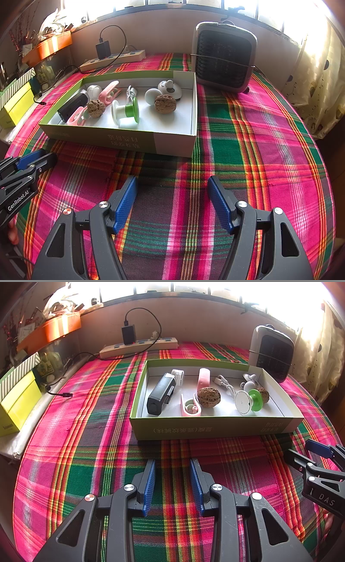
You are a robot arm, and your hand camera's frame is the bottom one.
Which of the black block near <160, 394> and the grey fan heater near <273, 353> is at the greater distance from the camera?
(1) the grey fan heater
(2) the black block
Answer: (1)
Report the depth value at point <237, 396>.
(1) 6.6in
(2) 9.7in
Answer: (1)
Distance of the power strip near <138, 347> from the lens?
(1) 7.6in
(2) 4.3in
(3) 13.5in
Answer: (3)
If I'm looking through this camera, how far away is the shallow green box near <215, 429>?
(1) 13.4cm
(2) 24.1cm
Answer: (1)
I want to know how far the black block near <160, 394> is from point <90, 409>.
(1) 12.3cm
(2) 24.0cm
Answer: (1)
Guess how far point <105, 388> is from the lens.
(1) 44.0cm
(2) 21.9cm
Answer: (2)
